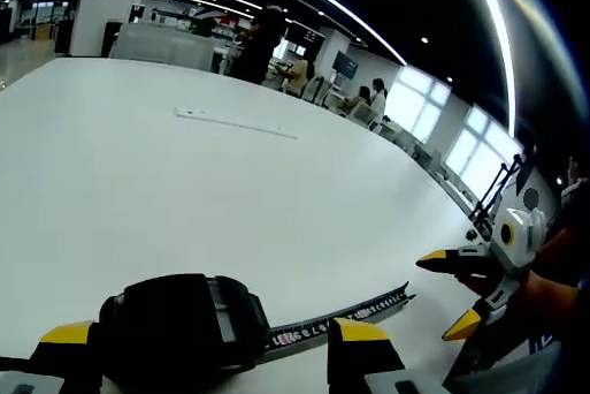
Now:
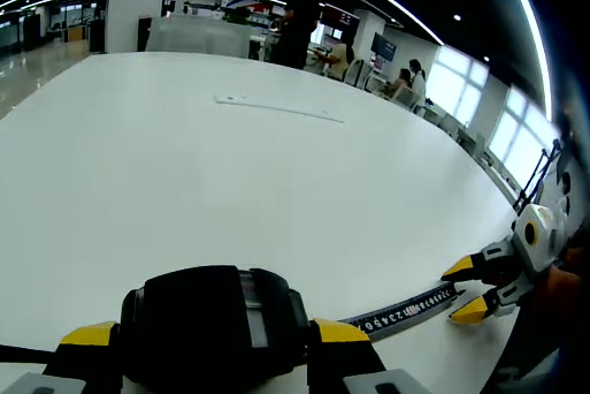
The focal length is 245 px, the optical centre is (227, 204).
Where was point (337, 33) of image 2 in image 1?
[300, 50]
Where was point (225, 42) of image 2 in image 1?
[189, 52]
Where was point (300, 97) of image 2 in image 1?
[258, 113]
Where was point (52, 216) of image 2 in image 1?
[18, 221]
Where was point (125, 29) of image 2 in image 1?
[93, 32]
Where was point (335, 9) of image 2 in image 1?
[301, 26]
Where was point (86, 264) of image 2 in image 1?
[54, 270]
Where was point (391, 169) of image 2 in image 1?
[343, 184]
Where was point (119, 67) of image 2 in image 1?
[85, 72]
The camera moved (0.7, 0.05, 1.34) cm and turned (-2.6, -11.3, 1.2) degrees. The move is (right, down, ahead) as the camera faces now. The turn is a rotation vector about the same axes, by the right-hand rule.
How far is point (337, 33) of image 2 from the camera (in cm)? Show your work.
Match in image 1: (300, 50)
Lens distortion: too large to triangulate
Depth by eye ≈ 384.1 cm
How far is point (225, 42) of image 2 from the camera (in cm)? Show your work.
Match in image 1: (189, 52)
Lens distortion: too large to triangulate
Depth by eye ≈ 94.6 cm
